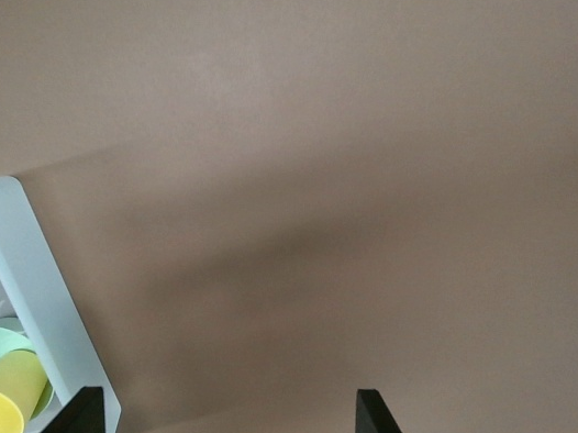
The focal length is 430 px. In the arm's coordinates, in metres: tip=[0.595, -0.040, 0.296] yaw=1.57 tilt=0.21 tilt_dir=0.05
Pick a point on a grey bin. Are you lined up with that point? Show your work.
Grey bin: pixel (25, 263)
Going straight down, the gripper lands at: (245, 214)
Offset right in the image ≈ -0.190 m
Offset up in the image ≈ -0.020 m
Image right, in the arm's axes = (cos(yaw), sin(yaw)) = (cos(1.57), sin(1.57)) = (0.001, 1.000)
Image up, in the arm's axes = (-sin(yaw), cos(yaw)) = (-1.000, 0.001)
Move = offset right * image right + offset up * image up = -0.190 * (0.001, 1.000) + (-0.020) * (-1.000, 0.001) = (0.020, -0.190) m
Target = tip + move = (0.595, -0.040) + (0.020, -0.190) = (0.615, -0.230) m
Length of the move = sqrt(0.020^2 + (-0.190)^2) = 0.191 m
Lined up (within 0.02 m)? 0.191 >= 0.02, so no
